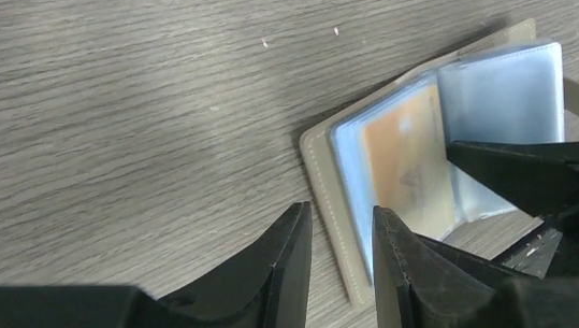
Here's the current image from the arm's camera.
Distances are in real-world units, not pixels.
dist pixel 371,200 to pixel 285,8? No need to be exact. 94 mm
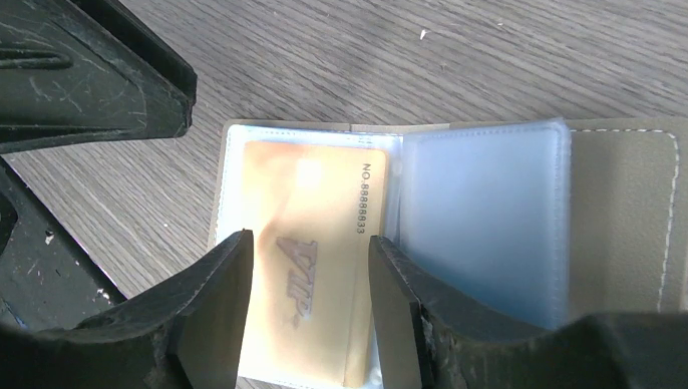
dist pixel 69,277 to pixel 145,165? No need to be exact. 85 mm
